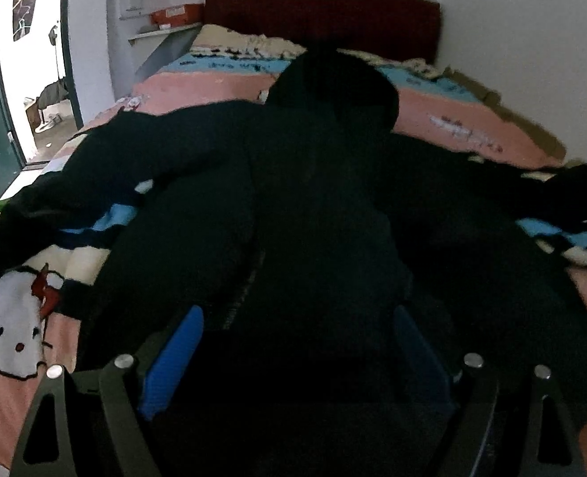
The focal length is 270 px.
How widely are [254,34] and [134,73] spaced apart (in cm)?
70.9

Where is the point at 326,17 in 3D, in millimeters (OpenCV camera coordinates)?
(189, -1281, 1194)

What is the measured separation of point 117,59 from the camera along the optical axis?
88.6 centimetres

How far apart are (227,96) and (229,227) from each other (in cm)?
54.6

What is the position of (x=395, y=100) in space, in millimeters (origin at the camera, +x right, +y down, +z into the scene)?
(230, -310, 529)

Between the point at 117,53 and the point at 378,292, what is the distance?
4.761 feet

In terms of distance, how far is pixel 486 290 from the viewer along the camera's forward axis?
0.185m

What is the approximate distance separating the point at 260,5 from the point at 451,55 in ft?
3.937

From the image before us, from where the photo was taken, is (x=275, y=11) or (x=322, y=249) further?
(x=275, y=11)

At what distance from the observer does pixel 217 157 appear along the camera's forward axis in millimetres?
330

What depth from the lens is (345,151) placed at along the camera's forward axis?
1.294ft

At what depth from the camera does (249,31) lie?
4.032ft

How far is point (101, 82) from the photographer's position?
89.4cm

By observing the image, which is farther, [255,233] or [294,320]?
[255,233]

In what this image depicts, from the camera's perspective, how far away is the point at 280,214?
9.88 inches

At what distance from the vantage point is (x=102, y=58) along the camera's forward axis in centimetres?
80.9

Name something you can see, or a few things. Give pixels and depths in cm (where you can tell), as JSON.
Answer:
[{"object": "black hooded jacket", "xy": [315, 206], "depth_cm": 26.9}, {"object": "blanket", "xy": [4, 375]}, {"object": "bed", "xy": [480, 117], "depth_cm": 84.4}, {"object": "dark red headboard", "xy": [324, 15], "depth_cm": 118.6}]

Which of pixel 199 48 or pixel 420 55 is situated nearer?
pixel 199 48
